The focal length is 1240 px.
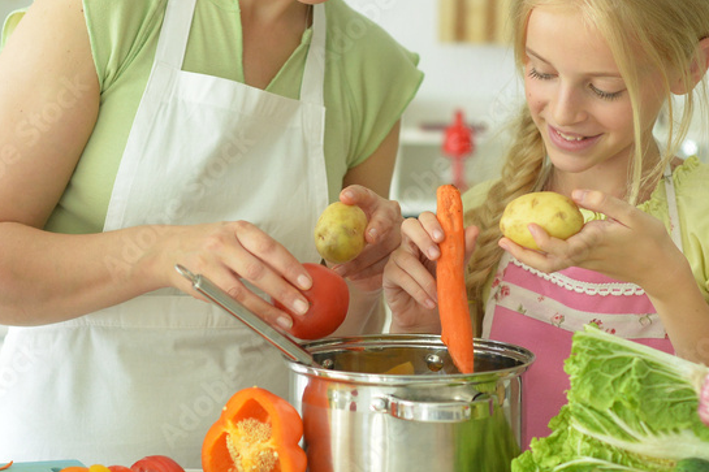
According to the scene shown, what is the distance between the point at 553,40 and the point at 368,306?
0.44 m

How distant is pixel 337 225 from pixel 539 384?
0.33 metres

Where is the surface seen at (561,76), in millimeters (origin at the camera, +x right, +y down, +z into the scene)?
(227, -176, 1371)

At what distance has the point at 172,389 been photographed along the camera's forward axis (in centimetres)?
157

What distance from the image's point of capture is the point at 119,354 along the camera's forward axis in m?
1.57

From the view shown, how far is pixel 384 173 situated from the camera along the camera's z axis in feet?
5.75

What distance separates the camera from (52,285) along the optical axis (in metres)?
1.42

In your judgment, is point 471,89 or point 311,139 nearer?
point 311,139

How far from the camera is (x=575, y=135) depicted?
4.56 ft

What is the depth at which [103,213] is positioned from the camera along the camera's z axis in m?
1.52

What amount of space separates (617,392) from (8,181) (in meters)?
0.74

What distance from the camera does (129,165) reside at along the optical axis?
149 centimetres

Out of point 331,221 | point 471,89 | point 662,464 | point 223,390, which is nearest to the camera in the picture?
point 662,464

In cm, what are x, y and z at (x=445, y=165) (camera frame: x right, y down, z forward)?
(22, -17, 296)

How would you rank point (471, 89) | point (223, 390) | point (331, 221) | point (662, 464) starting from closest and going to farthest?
point (662, 464), point (331, 221), point (223, 390), point (471, 89)

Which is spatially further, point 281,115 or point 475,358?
point 281,115

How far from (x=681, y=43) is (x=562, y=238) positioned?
0.34 metres

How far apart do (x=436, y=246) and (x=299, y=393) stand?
239 millimetres

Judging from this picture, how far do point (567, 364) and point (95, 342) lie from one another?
0.72m

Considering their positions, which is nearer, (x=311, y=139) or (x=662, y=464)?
(x=662, y=464)

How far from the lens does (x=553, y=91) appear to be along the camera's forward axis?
1399 millimetres

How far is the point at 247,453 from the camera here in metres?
1.11

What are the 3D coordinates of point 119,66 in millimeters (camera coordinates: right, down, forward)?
(-282, -203, 1472)
